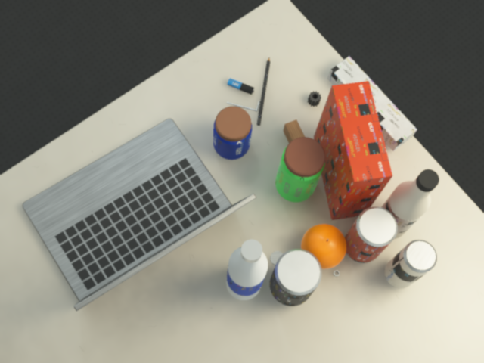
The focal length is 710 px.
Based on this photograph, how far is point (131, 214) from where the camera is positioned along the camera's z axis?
123.3 centimetres

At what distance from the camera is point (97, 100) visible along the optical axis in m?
2.333

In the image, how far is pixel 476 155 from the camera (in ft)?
7.644

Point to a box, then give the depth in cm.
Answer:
(386, 110), 129.4 cm

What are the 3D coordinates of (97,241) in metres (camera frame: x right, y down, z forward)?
(-0.246, 0.102, 1.215)

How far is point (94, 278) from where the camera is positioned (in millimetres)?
1192

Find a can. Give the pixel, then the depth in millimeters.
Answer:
(295, 277), 1110 millimeters

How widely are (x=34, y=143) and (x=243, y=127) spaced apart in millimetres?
1258

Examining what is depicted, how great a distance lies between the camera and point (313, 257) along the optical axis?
1.122m

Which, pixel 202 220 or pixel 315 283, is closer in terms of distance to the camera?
pixel 315 283

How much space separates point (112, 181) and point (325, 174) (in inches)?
14.73

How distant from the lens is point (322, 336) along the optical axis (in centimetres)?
119.1

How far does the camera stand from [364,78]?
1.315 metres

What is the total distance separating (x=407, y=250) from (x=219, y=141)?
36.2 cm

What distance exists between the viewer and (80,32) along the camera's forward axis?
2414 millimetres

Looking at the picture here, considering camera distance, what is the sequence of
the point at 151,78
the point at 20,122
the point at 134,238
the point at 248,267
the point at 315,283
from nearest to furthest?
the point at 248,267 → the point at 315,283 → the point at 134,238 → the point at 151,78 → the point at 20,122

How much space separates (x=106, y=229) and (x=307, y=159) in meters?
0.366

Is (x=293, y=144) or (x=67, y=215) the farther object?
(x=67, y=215)

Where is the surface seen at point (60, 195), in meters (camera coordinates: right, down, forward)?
(-0.315, 0.024, 1.239)
